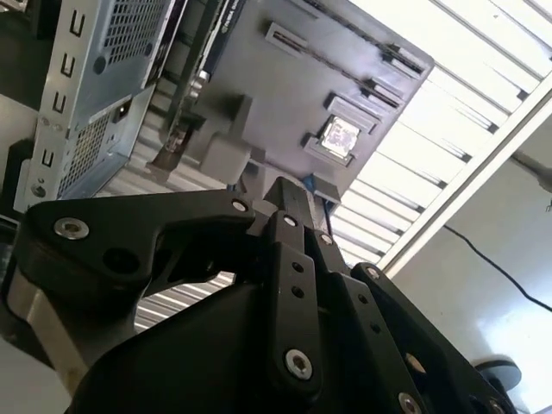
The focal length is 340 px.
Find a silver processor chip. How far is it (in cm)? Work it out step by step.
Position in the image: (340, 135)
Opposite edges: (332, 153), (347, 122)
Apparent size = sqrt((347 - 332)^2 + (153 - 122)^2) = 34 px
True size: about 3.5 cm
Distance = focal length * true size / apparent size = 340 * 3.5 / 34 = 35.0 cm
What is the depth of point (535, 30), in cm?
31.7
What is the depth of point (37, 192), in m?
0.218
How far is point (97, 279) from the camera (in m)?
0.063
